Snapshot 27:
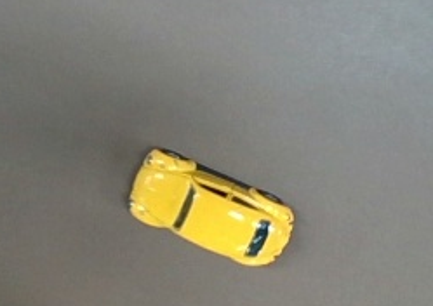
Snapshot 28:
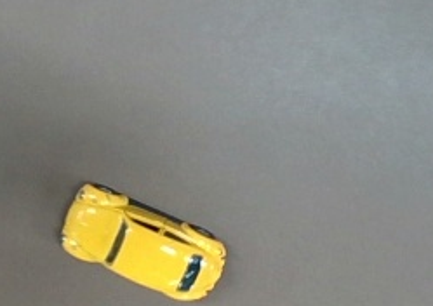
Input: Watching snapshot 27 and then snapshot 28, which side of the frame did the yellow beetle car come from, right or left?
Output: Right.
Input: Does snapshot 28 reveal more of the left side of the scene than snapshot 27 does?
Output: No.
